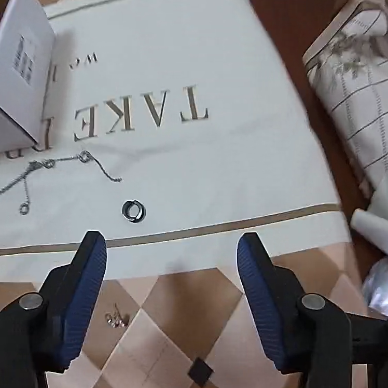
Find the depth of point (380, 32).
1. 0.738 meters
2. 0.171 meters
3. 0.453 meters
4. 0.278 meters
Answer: 3
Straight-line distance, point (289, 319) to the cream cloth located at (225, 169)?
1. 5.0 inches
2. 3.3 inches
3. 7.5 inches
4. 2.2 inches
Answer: 1
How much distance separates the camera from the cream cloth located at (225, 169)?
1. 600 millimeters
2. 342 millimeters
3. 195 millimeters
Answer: 3
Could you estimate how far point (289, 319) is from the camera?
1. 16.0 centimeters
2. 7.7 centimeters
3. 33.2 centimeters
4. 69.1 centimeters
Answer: 2
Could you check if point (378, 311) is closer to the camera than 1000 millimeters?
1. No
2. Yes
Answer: 2
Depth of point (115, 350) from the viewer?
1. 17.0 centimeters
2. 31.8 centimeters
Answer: 1
